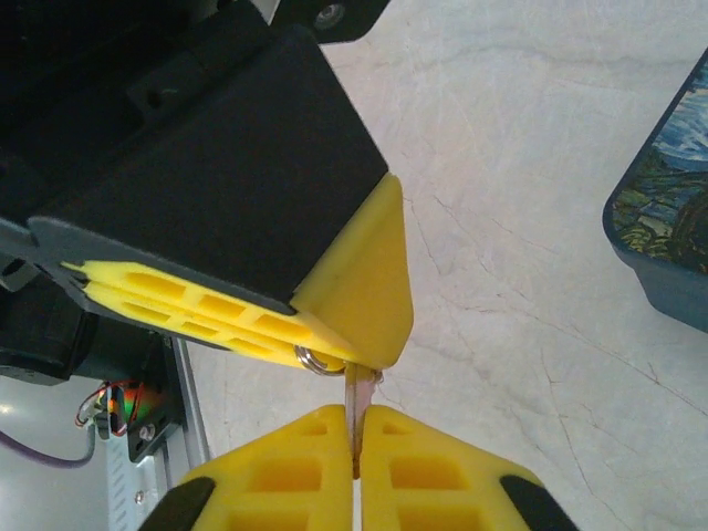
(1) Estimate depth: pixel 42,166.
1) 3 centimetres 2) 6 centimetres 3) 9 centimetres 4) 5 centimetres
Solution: 2
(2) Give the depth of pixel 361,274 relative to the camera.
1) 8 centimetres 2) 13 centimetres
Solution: 1
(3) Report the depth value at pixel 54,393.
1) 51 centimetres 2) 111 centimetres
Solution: 1
